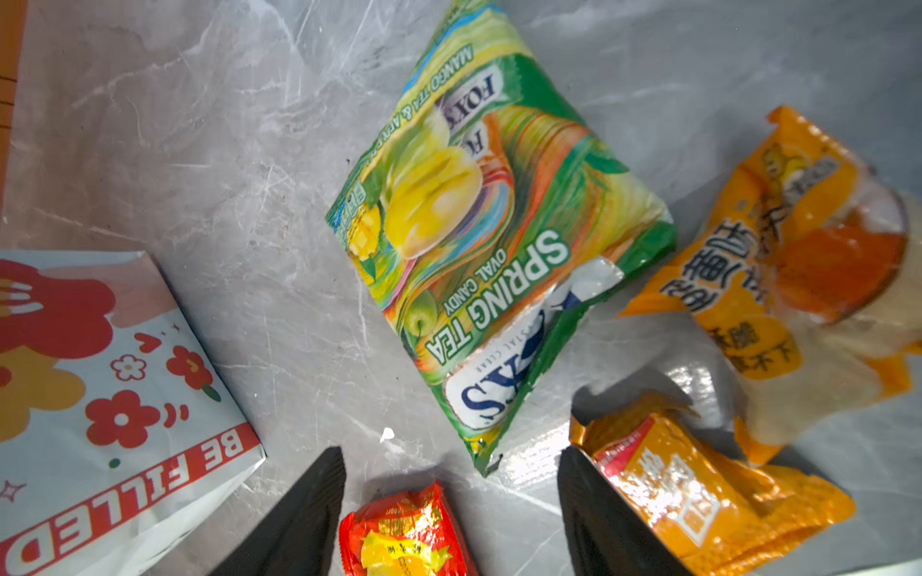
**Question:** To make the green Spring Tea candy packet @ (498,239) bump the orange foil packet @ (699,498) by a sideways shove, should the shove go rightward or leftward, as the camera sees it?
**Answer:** rightward

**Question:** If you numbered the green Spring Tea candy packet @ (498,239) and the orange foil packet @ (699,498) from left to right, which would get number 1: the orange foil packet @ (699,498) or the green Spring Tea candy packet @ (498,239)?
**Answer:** the green Spring Tea candy packet

